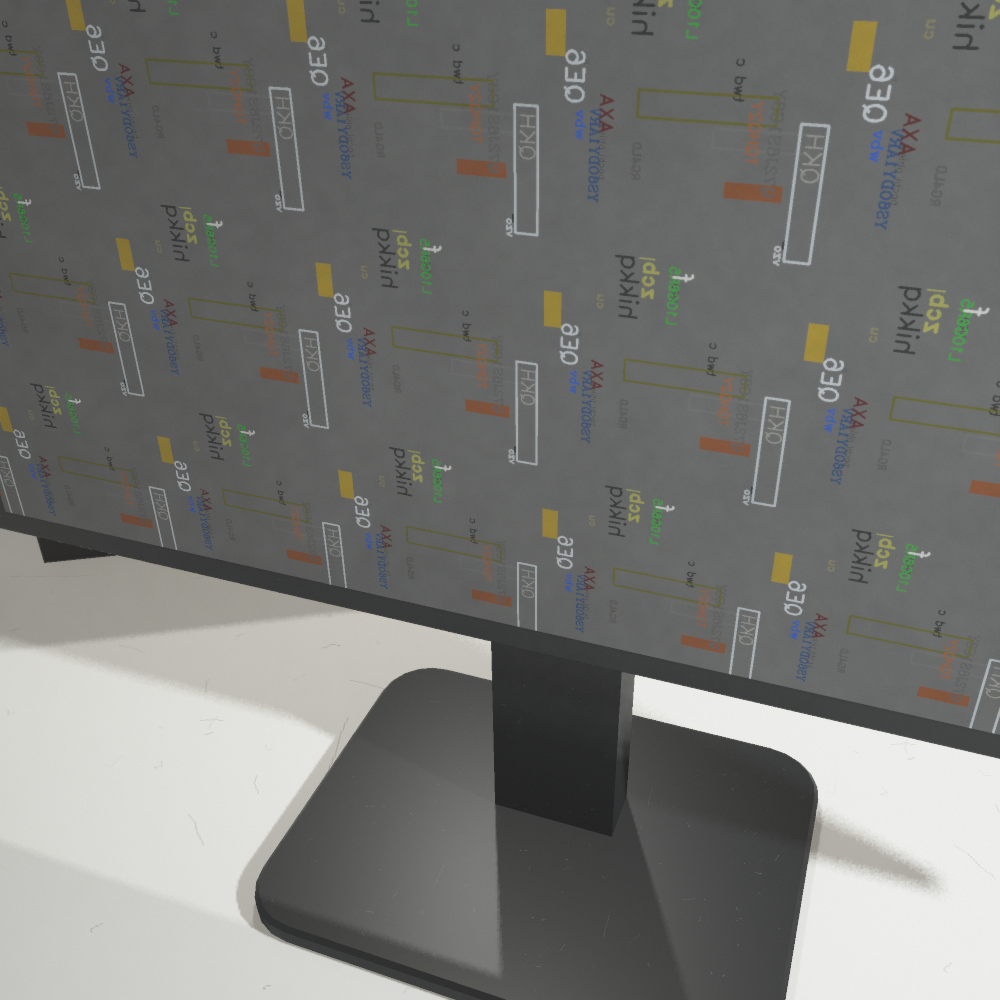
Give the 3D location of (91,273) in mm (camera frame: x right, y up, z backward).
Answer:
(-153, 85, -404)

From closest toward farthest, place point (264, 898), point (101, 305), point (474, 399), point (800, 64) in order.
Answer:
1. point (800, 64)
2. point (474, 399)
3. point (101, 305)
4. point (264, 898)

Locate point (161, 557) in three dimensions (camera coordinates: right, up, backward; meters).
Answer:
(-0.148, -0.025, -0.472)

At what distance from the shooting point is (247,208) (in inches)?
14.36

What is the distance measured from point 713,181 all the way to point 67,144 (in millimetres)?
226

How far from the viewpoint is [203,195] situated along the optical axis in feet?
1.21

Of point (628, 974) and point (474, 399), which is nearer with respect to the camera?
point (474, 399)

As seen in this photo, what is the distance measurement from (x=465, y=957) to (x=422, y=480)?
0.624 feet

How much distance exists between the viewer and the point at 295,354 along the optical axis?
38.9cm

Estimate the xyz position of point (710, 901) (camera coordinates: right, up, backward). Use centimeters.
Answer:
(8.7, -16.6, -44.6)

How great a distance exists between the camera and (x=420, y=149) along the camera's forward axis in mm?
332

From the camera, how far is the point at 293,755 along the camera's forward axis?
533mm

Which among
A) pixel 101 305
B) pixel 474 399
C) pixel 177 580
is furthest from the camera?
pixel 177 580

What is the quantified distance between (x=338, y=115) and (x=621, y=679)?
233 mm

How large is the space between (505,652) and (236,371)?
15.4 cm

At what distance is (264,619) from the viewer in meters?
0.62

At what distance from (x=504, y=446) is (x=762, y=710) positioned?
25.6 centimetres

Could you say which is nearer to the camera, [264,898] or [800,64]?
[800,64]

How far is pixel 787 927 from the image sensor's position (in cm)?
43.5

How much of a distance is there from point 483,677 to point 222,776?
0.14 m

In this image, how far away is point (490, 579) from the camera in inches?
16.17

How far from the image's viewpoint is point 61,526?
1.593 feet
